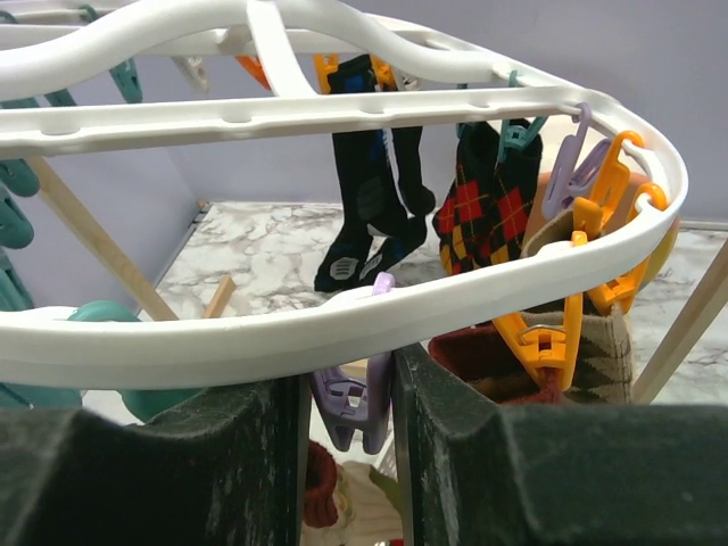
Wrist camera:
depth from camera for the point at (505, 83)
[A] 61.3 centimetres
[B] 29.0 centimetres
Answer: [B]
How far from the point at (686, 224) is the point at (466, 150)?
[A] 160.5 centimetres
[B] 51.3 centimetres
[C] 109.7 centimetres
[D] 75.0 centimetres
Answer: [B]
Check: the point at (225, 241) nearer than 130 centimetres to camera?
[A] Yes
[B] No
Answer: [A]
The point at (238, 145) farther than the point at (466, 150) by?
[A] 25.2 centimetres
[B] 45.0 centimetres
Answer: [B]
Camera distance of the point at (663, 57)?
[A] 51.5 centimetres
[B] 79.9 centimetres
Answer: [A]
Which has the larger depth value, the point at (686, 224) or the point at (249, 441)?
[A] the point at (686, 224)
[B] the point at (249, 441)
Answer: [A]
